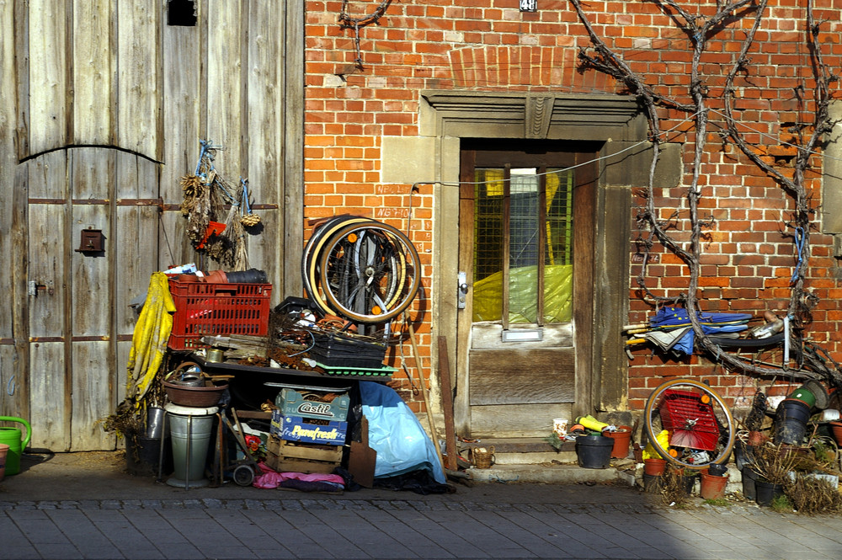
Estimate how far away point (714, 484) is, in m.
13.852
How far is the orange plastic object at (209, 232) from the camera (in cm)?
1405.5
